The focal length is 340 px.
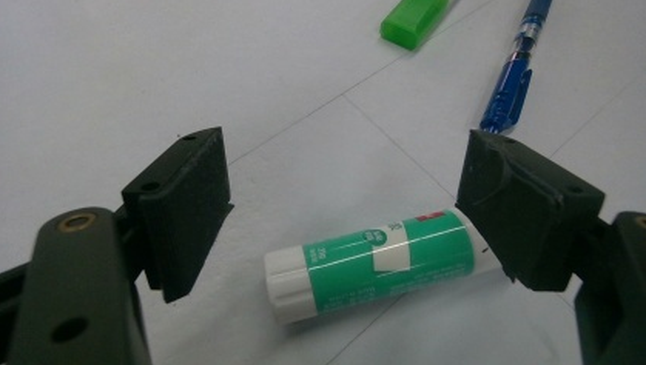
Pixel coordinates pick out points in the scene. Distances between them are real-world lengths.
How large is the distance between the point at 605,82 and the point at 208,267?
222mm

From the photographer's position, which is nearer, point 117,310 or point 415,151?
point 117,310

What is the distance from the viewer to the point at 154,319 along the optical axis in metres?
0.127

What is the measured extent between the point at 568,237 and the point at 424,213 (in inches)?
3.05

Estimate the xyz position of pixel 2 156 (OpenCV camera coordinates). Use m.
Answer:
(-0.156, -0.013, 0.161)

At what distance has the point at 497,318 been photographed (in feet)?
0.416

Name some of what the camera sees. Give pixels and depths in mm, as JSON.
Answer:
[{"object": "green-and-white glue stick", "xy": [381, 264], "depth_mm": 112}]

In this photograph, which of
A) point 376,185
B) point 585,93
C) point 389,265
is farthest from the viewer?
point 585,93

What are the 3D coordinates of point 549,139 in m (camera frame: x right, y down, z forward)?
(0.111, -0.021, 0.164)

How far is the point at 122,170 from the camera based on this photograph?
158 mm

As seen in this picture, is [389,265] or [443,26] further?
[443,26]

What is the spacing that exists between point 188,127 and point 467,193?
0.442 ft

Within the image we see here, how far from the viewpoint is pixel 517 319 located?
126mm

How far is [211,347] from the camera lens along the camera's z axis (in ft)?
0.404

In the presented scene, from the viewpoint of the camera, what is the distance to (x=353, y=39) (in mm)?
197

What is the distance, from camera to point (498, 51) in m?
0.191

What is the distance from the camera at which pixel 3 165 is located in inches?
6.24

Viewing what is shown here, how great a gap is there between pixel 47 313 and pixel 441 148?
0.504ft
